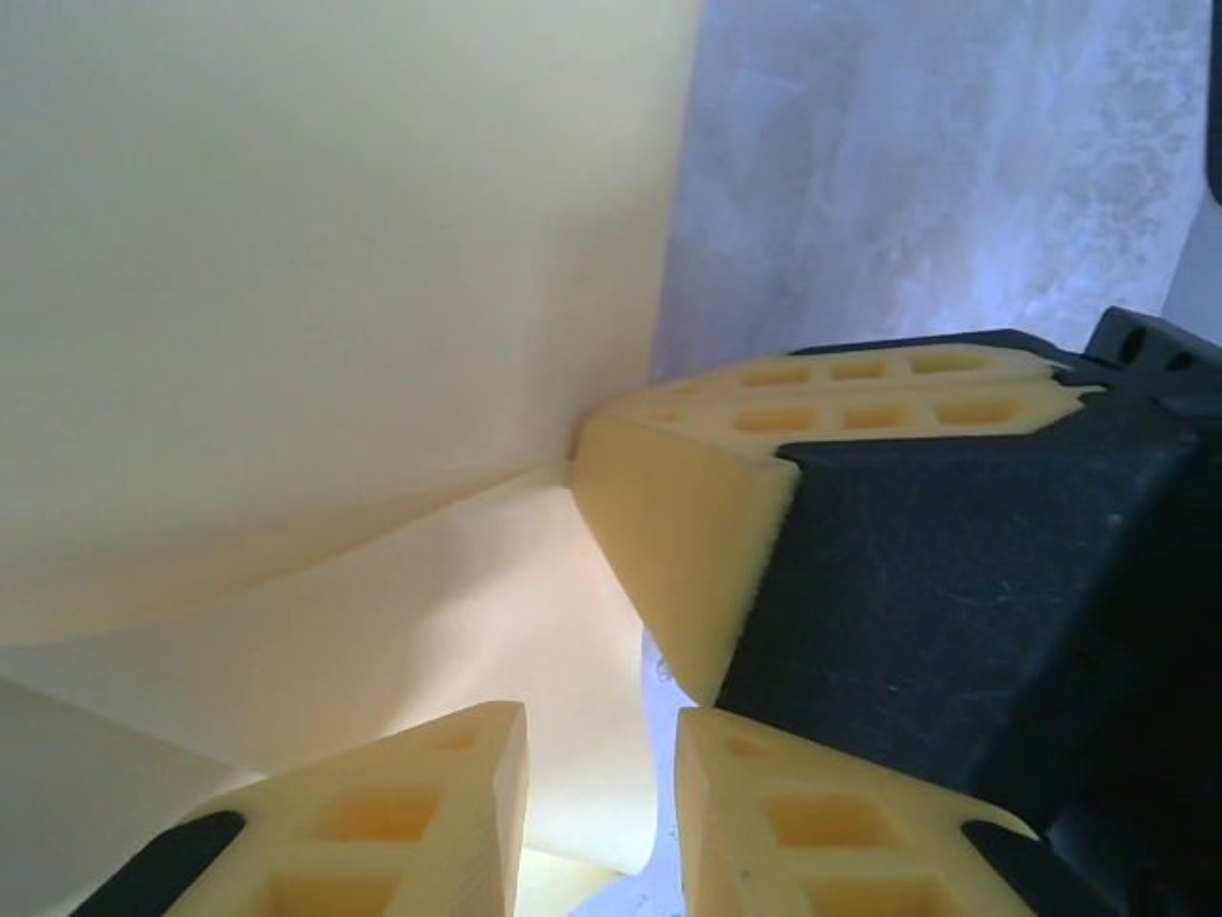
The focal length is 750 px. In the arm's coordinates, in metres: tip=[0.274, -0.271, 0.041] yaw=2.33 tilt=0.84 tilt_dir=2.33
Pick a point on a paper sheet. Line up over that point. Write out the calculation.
Paper sheet: at (493, 600)
Spot straight below the gripper: (464, 641)
Offset right in the image ~ 0.006 m
Offset up in the image ~ 0.004 m
Image right, in the arm's axes = (cos(yaw), sin(yaw)) = (cos(2.33), sin(2.33)) = (-0.688, 0.725)
Image up, in the arm's axes = (-sin(yaw), cos(yaw)) = (-0.725, -0.688)
Move = offset right * image right + offset up * image up = 0.006 * (-0.688, 0.725) + 0.004 * (-0.725, -0.688) = (-0.007, 0.002) m
New position = tip + move = (0.274, -0.271) + (-0.007, 0.002) = (0.267, -0.269) m
Length of the move = sqrt((-0.007)**2 + 0.002**2) = 0.007 m
Already lined up (within 0.02 m)? 0.007 < 0.02, so yes
